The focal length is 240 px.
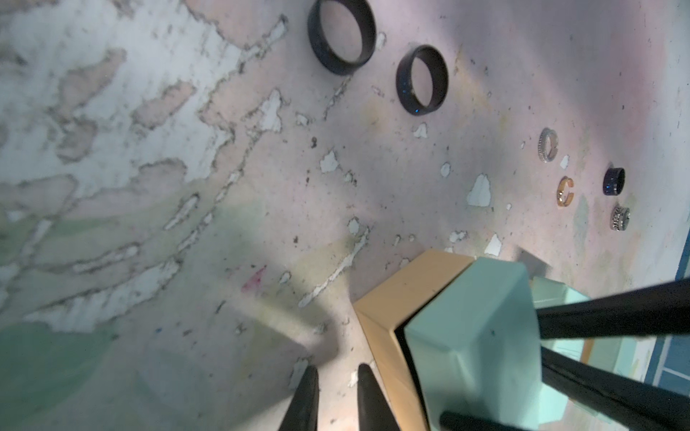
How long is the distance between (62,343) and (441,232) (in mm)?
138

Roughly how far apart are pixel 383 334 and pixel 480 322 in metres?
0.032

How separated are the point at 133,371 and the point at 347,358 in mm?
73

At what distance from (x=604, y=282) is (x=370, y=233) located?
12.09 inches

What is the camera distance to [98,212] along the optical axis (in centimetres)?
5.9

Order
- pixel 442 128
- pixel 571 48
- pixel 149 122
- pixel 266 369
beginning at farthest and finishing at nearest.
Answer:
1. pixel 571 48
2. pixel 442 128
3. pixel 266 369
4. pixel 149 122

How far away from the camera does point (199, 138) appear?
0.068 m

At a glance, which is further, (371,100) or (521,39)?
(521,39)

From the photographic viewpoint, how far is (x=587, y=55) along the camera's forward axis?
179 mm

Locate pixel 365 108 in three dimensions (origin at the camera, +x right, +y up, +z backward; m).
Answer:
(0.007, 0.038, -0.095)

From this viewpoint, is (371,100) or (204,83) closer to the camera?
(204,83)

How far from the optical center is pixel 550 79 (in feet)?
0.522

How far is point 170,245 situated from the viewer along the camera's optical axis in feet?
0.219

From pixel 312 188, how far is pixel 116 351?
0.071 metres

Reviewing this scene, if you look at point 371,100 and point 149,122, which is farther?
point 371,100

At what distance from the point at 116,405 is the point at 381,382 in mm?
98

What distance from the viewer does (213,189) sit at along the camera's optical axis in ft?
0.233

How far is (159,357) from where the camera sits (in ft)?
0.220

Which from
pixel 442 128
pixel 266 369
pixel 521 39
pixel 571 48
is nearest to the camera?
pixel 266 369

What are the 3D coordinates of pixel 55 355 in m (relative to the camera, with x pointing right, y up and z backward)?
(-0.072, -0.033, -0.056)

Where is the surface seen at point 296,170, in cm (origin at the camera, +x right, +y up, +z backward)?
(-1.7, 1.4, -8.3)

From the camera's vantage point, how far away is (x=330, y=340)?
9.6cm

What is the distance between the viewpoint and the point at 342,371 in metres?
0.100
